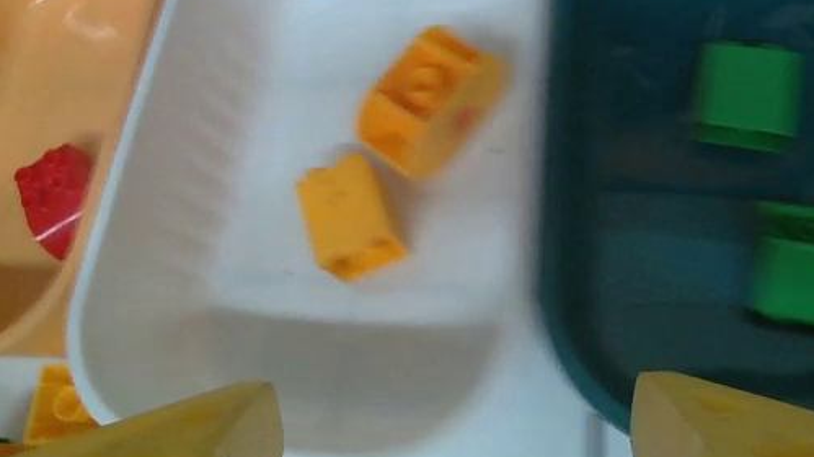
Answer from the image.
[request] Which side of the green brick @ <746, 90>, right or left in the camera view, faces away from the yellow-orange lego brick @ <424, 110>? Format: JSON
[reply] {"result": "right"}
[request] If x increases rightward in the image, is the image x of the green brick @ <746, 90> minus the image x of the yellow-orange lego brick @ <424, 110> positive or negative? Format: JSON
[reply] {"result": "positive"}
